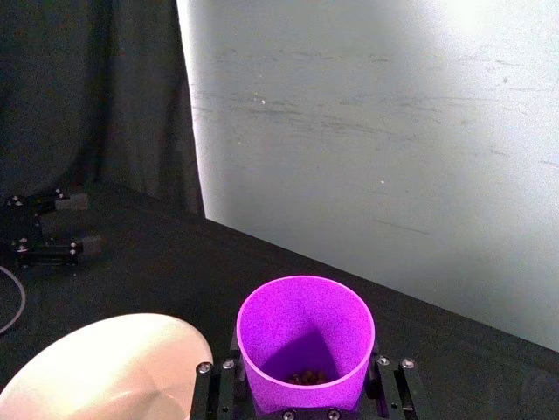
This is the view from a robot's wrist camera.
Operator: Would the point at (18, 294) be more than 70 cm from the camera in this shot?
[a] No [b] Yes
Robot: [a] No
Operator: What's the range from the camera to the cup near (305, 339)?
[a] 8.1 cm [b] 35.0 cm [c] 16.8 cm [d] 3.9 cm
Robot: [c] 16.8 cm
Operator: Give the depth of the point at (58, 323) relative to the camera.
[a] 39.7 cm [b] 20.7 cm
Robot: [a] 39.7 cm
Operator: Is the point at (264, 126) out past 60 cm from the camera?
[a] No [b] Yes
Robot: [b] Yes
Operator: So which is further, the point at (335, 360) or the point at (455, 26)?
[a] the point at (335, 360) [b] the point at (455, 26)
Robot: [b] the point at (455, 26)
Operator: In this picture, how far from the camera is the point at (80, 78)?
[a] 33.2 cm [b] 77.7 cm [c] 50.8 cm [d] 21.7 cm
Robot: [b] 77.7 cm
